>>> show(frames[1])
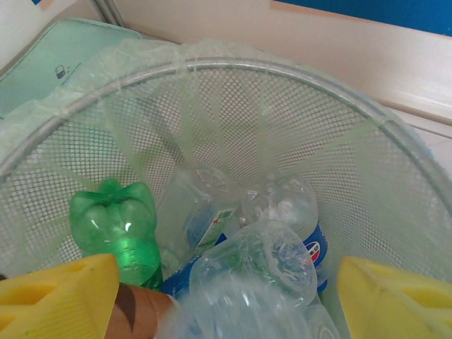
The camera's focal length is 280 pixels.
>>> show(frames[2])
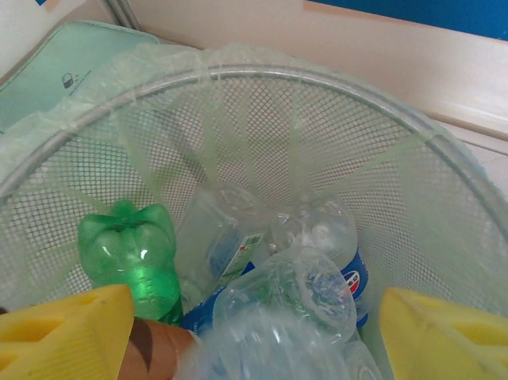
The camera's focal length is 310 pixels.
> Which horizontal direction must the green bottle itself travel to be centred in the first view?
right
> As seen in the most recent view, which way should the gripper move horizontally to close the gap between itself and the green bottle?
left
